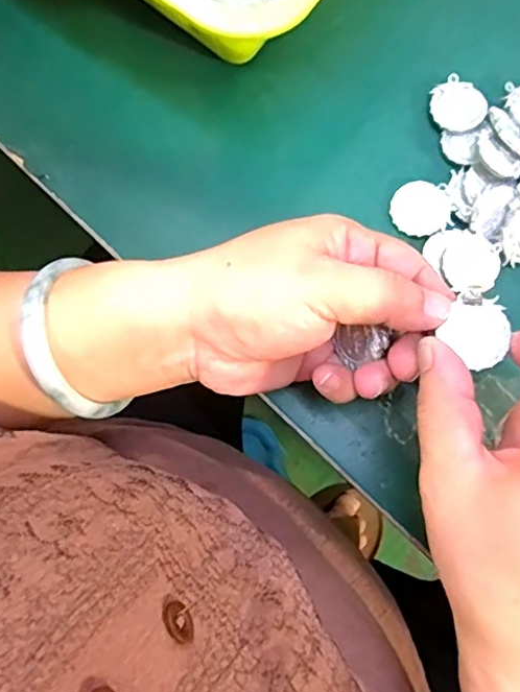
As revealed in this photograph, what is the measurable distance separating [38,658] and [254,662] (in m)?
0.073

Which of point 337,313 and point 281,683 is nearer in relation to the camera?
point 281,683

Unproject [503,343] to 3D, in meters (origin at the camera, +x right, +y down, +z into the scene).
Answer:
(0.093, -0.001, 0.227)

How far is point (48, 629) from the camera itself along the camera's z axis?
0.157 m

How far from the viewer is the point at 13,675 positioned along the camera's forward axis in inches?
5.74

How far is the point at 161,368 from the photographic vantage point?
240 mm

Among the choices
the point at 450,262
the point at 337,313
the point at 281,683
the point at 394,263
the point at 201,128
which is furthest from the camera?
the point at 201,128

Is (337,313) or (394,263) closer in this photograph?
(337,313)

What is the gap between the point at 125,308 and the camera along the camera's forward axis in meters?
0.228

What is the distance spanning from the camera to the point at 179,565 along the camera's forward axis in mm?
202

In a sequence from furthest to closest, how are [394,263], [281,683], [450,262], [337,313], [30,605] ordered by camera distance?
[450,262] > [394,263] > [337,313] > [281,683] > [30,605]

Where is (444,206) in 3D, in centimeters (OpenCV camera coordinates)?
(9.1, -6.9, 29.4)

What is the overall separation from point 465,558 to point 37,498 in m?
0.139

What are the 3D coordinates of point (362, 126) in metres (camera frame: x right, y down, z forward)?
(0.053, -0.114, 0.308)

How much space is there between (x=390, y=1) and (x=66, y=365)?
0.848 ft

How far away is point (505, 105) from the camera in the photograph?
298 mm

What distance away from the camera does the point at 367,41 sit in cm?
31.9

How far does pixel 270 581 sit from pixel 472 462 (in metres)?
0.084

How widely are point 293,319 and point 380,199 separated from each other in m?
0.119

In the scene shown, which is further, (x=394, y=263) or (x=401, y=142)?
(x=401, y=142)

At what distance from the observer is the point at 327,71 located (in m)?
0.316

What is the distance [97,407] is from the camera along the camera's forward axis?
250 millimetres

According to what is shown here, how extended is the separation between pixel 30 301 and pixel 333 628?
194 millimetres
